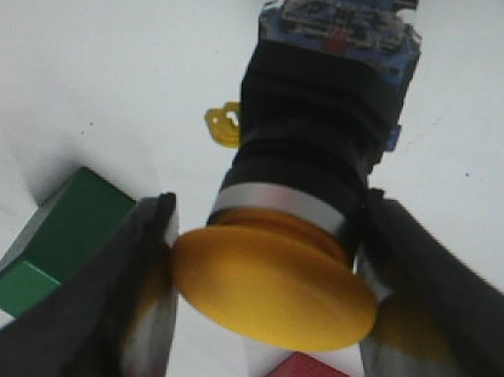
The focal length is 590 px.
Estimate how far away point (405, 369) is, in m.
0.089
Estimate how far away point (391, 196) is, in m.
0.220
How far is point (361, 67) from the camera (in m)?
0.123
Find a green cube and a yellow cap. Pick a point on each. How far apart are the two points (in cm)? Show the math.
Green cube: at (78, 220), depth ≈ 24.0 cm
Yellow cap: at (261, 272), depth ≈ 9.5 cm
Offset in the image plane ≈ 7.8 cm
Depth offset = 24.0 - 9.5 = 14.5 cm
Straight-line distance = sqrt(offset in the image plane^2 + depth offset^2) = sqrt(7.8^2 + 14.5^2) = 16.5 cm
